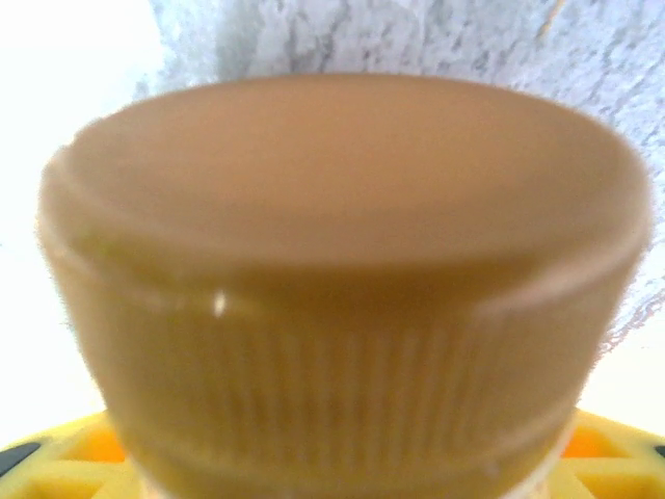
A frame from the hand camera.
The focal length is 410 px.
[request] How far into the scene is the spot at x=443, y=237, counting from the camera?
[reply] Roughly 2.4 inches.
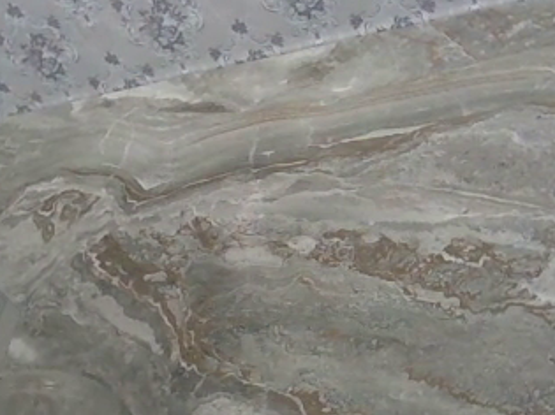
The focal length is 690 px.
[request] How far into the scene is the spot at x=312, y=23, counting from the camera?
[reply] Roughly 21.6 inches.
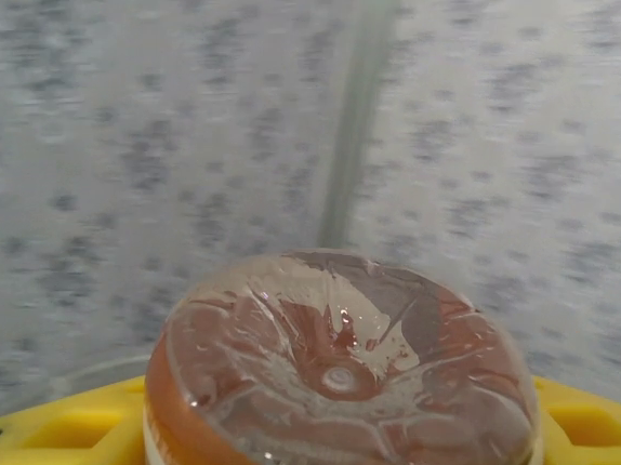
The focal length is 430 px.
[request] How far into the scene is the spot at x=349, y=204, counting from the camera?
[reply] Roughly 19.4 inches.
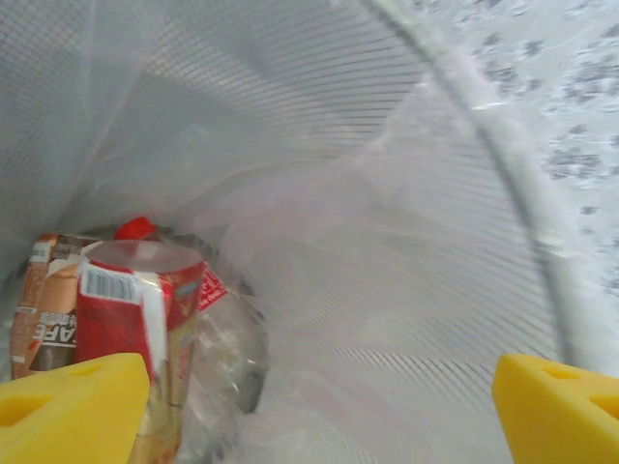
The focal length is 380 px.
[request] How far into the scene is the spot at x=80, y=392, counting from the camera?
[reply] Roughly 2.8 inches.
